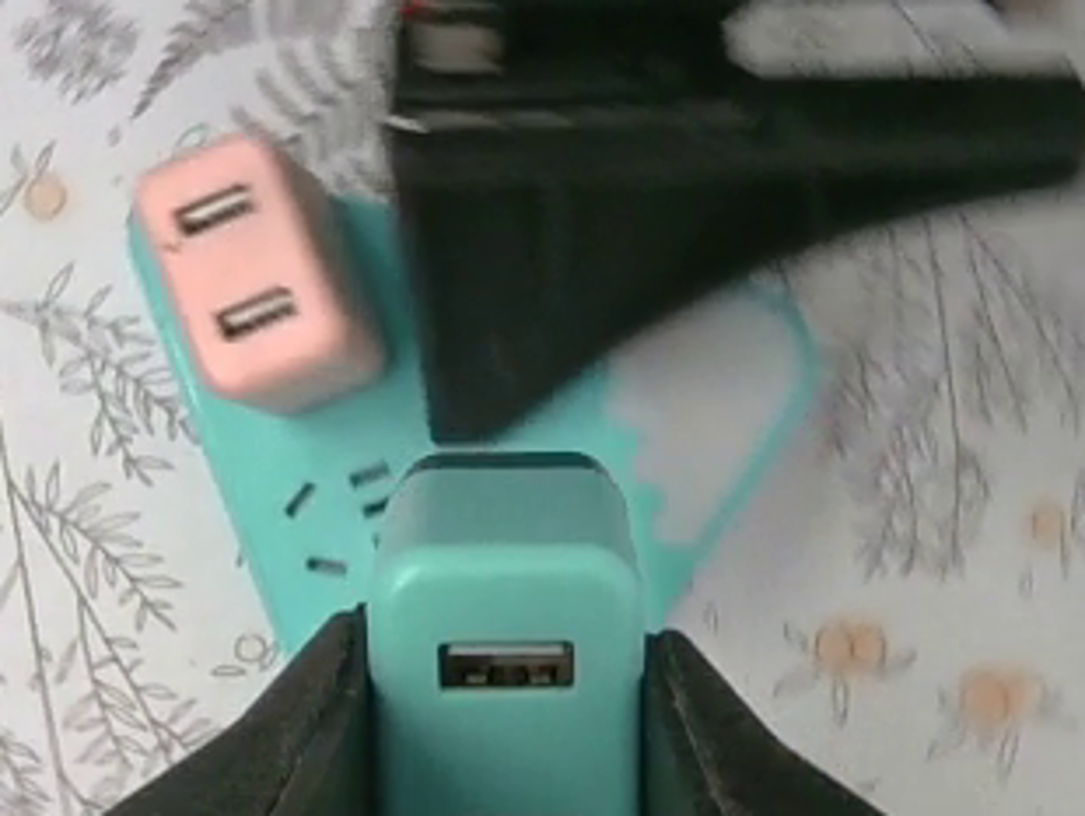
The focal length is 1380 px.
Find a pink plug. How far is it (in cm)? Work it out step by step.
Location: (250, 274)
Edge pixels: (206, 148), (311, 404)
Apparent span = sqrt((311 - 206)**2 + (404 - 148)**2) = 277 px
Real span ~ 4.4 cm
Depth = focal length * real span / apparent span = 1380 * 4.4 / 277 = 21.9 cm
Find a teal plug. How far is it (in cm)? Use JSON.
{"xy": [509, 761], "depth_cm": 12.7}
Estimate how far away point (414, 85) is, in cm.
18.9
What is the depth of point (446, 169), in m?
0.19
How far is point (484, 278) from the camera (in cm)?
21.9
